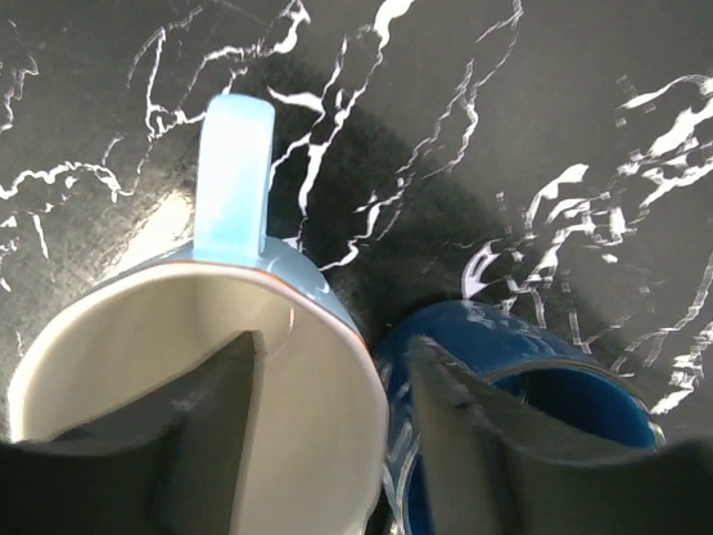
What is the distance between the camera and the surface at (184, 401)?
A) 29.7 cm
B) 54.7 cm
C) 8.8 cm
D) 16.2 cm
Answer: C) 8.8 cm
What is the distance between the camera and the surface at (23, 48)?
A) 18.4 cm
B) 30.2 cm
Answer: A) 18.4 cm
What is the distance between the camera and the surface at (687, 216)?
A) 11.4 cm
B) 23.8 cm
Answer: B) 23.8 cm
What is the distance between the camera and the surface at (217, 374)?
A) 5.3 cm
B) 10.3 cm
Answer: B) 10.3 cm
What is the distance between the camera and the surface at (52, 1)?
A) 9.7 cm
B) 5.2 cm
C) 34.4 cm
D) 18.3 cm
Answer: D) 18.3 cm
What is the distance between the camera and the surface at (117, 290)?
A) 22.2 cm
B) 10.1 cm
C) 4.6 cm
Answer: B) 10.1 cm
